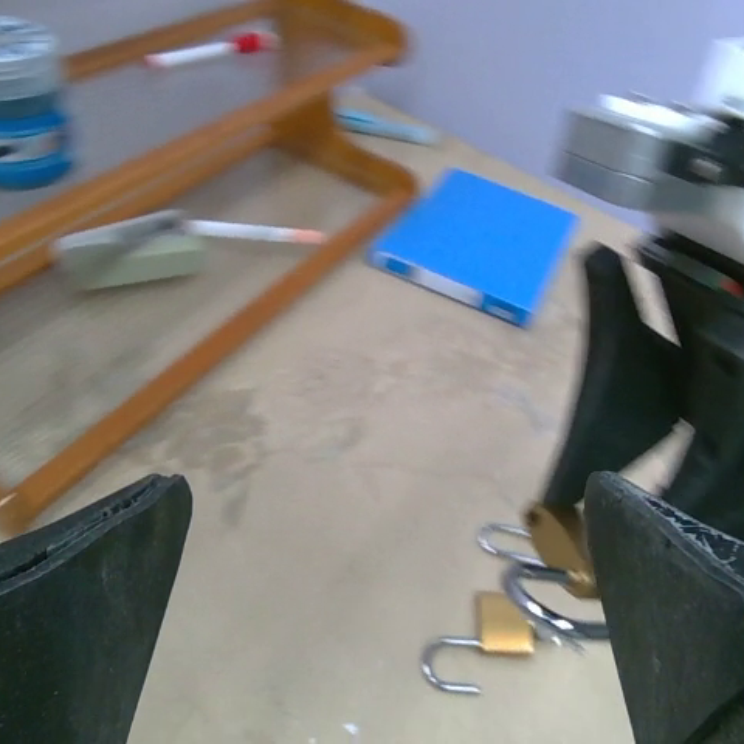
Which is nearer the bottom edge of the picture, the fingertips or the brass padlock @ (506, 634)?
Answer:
The brass padlock @ (506, 634) is nearer the bottom of the picture than the fingertips.
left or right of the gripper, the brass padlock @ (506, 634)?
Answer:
For the brass padlock @ (506, 634), it's right.
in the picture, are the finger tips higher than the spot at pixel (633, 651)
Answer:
Yes.
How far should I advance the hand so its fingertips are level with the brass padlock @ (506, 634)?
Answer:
7.4 centimeters ahead.
